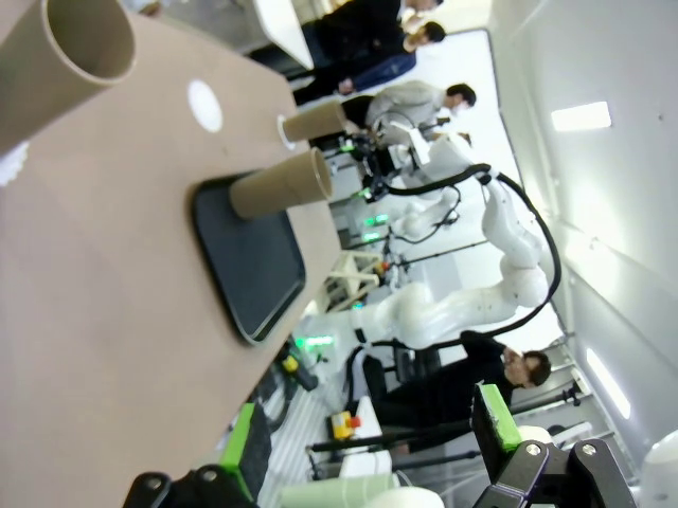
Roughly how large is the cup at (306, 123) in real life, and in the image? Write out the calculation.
Actual span: about 16.7 cm
Endpoints: (282, 130), (345, 114)
Span in the image = sqrt((345 - 282)^2 + (130 - 114)^2) = 65 px
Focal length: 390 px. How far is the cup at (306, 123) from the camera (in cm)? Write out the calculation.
Distance from the camera = focal length * actual span / span in the image = 390 * 16.7 / 65 = 100.2 cm
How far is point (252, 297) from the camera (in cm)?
62.0
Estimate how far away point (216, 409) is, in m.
0.45
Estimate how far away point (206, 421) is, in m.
0.42
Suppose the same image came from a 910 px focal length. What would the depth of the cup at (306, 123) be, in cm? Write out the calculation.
Distance from the camera = focal length * actual span / span in the image = 910 * 16.7 / 65 = 233.8 cm
